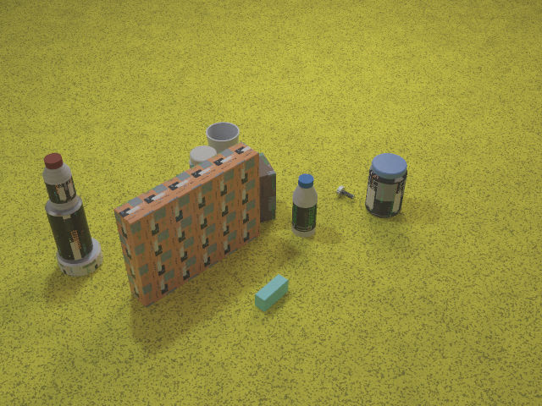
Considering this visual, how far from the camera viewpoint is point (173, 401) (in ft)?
3.454

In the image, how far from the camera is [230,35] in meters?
2.010

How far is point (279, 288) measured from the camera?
1.197 m

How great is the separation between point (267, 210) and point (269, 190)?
0.052 meters

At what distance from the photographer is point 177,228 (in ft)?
3.761

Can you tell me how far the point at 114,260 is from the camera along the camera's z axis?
128.8 centimetres

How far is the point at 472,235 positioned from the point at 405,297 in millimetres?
235

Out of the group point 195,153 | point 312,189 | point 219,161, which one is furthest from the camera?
point 195,153

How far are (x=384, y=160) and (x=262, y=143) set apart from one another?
0.361 meters

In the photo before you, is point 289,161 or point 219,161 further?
point 289,161

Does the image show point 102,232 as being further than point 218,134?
No

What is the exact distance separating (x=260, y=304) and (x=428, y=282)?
1.073 feet

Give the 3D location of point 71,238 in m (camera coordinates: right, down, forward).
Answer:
(-0.367, 0.066, 1.199)

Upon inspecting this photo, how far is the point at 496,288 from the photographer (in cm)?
123.5

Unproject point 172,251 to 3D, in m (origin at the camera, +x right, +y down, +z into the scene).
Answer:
(-0.177, 0.087, 1.168)

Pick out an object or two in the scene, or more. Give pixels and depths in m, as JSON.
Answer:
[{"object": "jar", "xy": [386, 185], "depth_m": 1.319}, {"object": "bottle", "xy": [59, 183], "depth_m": 1.127}]

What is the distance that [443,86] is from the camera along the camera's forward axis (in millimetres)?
1787

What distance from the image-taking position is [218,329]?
45.74 inches
